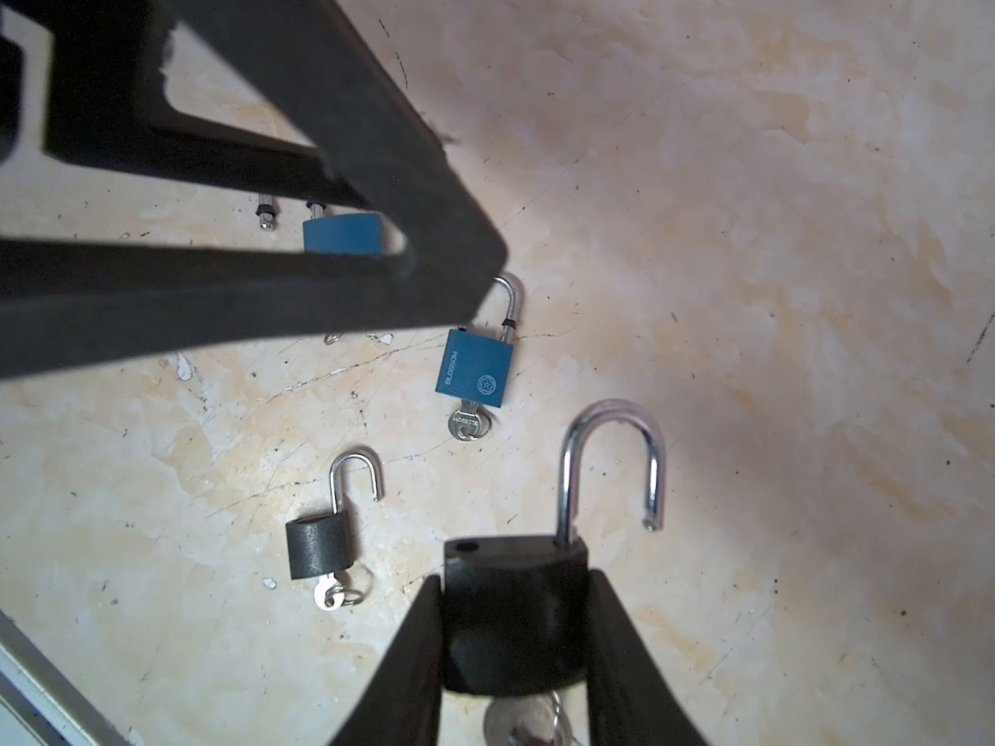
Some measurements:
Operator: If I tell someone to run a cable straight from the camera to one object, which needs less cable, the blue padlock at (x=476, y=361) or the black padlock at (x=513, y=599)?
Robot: the black padlock
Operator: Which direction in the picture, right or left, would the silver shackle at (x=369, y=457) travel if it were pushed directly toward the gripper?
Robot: right
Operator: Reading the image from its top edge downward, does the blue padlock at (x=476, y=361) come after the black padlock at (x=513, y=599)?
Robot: no
